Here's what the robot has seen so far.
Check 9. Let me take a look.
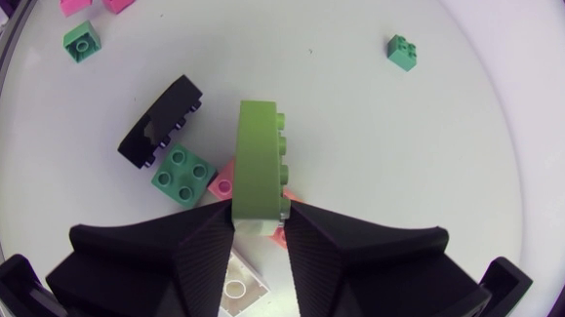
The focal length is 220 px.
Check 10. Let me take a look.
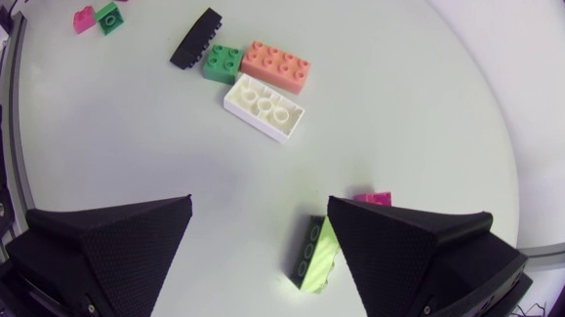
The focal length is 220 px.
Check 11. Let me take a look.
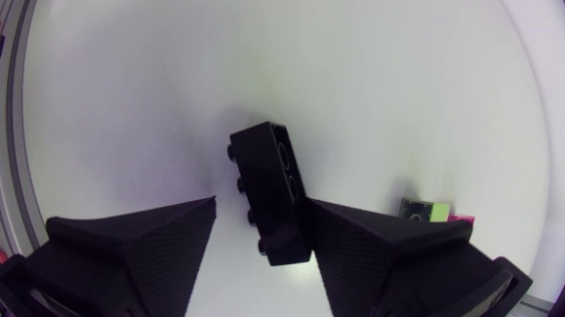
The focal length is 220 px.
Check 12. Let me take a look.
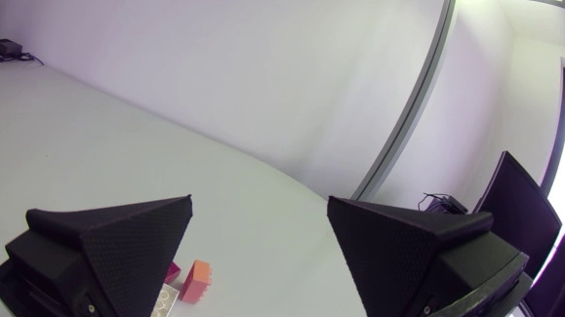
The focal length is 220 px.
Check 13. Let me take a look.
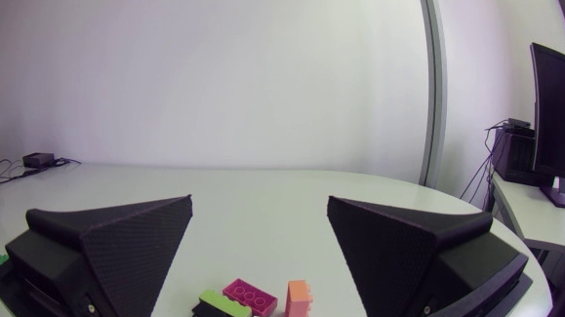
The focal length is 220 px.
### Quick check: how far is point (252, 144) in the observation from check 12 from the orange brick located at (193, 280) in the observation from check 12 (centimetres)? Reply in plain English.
The 3D distance between point (252, 144) in the observation from check 12 and the orange brick located at (193, 280) in the observation from check 12 comes to 64.8 centimetres.

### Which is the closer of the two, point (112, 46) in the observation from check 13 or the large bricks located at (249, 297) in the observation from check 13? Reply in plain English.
Of point (112, 46) in the observation from check 13 and the large bricks located at (249, 297) in the observation from check 13, the camera is closer to the large bricks located at (249, 297) in the observation from check 13.

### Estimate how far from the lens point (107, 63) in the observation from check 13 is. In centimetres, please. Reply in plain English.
The camera sees point (107, 63) in the observation from check 13 at a depth of 64.4 centimetres.

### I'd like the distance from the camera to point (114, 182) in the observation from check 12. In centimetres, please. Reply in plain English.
The camera depth at point (114, 182) in the observation from check 12 is 32.7 centimetres.

